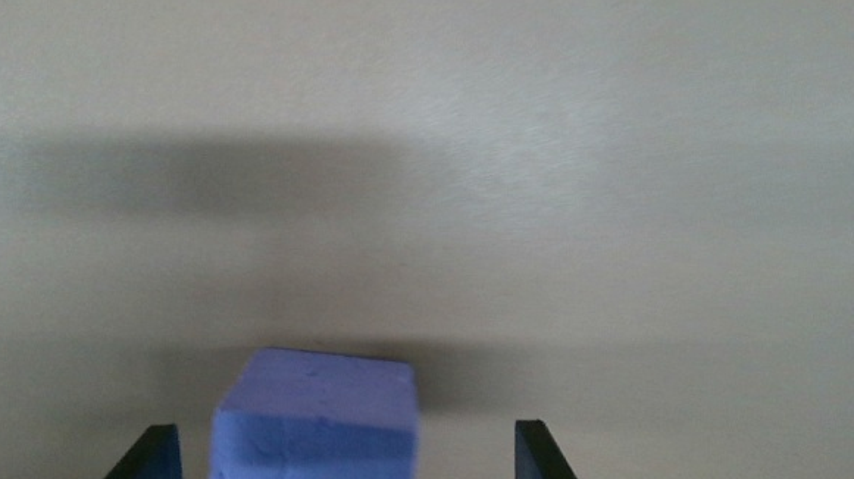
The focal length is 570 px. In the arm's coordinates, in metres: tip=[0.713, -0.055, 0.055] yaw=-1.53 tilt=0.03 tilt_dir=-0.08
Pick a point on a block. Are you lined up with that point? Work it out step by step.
Block: at (313, 463)
Going straight down, the gripper lands at: (351, 416)
Error right in the picture: about -0.011 m
Error up in the picture: about -0.012 m
Picture right, in the arm's axes = (cos(yaw), sin(yaw)) = (cos(-1.53), sin(-1.53)) = (0.041, -0.999)
Picture up, in the arm's axes = (-sin(yaw), cos(yaw)) = (0.999, 0.041)
Move = error right * picture right + error up * picture up = -0.011 * (0.041, -0.999) + (-0.012) * (0.999, 0.041) = (-0.012, 0.010) m
Target = tip + move = (0.713, -0.055) + (-0.012, 0.010) = (0.701, -0.045) m
Length of the move = sqrt((-0.012)^2 + 0.010^2) = 0.016 m
Lined up (within 0.02 m)? 0.016 < 0.02, so yes
